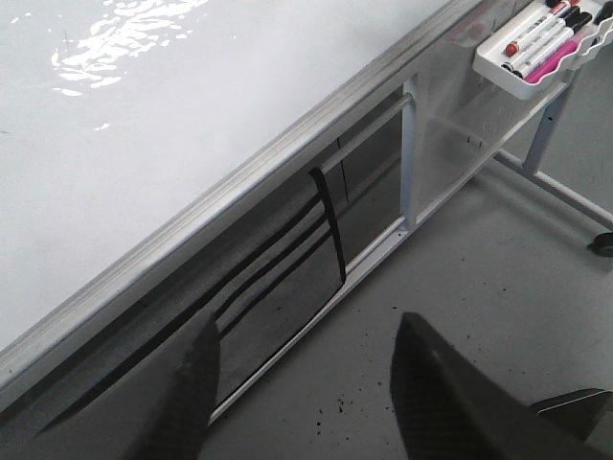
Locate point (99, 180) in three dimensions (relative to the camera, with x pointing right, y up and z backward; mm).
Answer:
(-132, 19, -301)

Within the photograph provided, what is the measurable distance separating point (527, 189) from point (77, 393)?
114.9 centimetres

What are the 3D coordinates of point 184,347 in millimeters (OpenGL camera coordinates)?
(-23, -26, -90)

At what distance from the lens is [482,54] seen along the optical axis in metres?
0.559

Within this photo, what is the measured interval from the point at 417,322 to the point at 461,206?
1.193m

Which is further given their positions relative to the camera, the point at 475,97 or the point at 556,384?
the point at 556,384

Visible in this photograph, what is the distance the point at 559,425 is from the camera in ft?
2.746

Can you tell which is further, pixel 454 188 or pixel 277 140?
pixel 454 188

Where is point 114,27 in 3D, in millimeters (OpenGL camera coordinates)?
(-116, 111, -288)

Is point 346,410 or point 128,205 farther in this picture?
point 346,410

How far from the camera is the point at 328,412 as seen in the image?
1023mm

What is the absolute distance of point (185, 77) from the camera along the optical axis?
315 mm

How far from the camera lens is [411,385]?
99mm

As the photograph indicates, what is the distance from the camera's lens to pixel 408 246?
1.200m

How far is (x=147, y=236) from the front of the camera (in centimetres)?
32.4

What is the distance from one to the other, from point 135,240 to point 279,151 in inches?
4.76

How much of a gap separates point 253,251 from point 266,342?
0.209m

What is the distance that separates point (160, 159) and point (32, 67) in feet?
0.289

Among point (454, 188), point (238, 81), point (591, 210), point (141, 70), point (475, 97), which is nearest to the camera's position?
point (141, 70)

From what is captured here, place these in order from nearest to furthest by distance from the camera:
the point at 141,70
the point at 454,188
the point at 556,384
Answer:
1. the point at 141,70
2. the point at 454,188
3. the point at 556,384

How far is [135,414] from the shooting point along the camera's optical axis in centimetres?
6.9

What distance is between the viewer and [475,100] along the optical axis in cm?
65.2

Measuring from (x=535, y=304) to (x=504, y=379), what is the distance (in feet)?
0.626
